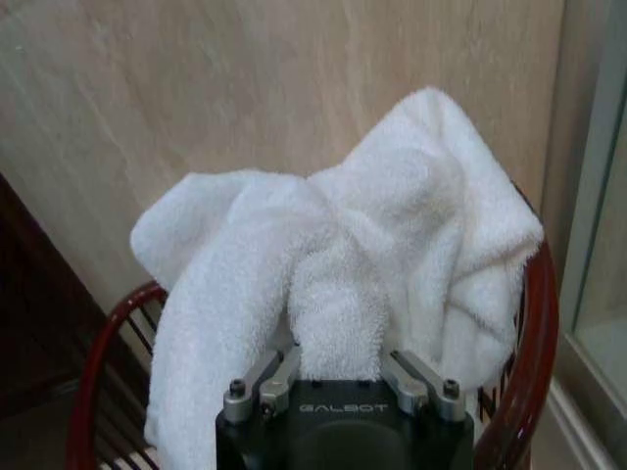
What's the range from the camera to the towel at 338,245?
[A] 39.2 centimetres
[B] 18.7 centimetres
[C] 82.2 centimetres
B

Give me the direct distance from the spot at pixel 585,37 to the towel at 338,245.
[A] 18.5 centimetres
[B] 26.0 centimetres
B

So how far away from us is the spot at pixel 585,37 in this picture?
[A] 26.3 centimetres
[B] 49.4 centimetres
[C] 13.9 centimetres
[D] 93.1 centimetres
A

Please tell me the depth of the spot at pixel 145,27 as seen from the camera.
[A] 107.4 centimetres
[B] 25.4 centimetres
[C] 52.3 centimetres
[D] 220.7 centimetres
B

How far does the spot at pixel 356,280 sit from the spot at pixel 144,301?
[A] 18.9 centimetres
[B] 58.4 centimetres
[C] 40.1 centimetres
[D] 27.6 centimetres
D

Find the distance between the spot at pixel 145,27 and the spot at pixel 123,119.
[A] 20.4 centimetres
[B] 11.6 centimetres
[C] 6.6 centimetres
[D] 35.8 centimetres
C

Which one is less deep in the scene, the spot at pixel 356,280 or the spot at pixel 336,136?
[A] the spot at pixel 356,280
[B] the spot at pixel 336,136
A

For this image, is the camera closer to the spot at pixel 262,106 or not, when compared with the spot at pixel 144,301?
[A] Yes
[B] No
A

